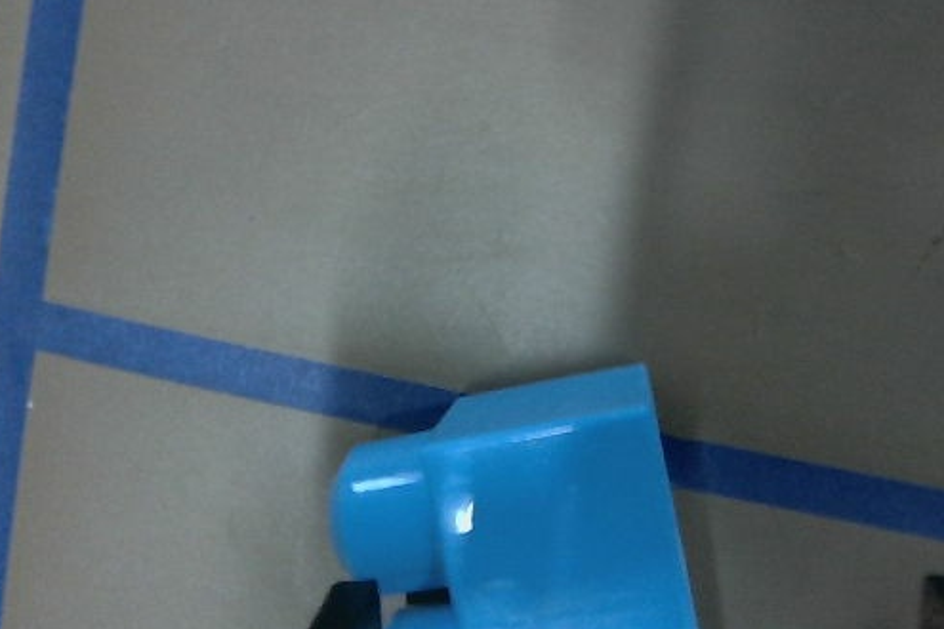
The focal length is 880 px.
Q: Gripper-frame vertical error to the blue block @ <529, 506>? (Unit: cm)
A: 2.5 up
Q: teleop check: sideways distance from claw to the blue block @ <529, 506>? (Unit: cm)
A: 2.1 left
